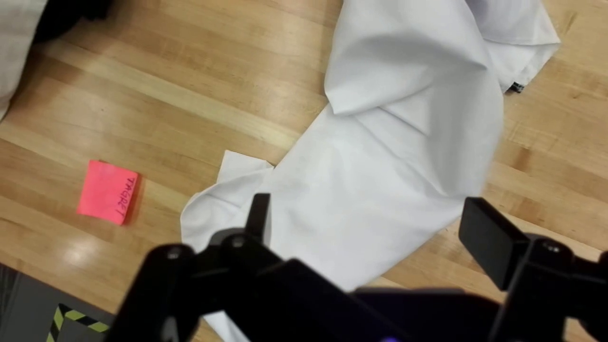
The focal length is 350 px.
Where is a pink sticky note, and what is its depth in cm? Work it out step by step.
Location: (110, 181)
Endpoints: (99, 217), (114, 166)
Size in pixels = sqrt((114 - 99)**2 + (217 - 166)**2) = 53 px
Physical size ~ 7.6 cm
Distance = focal length * physical size / size in pixels = 350 * 7.6 / 53 = 50.2 cm
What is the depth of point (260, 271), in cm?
9.4
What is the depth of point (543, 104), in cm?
40.3
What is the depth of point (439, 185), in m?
0.403
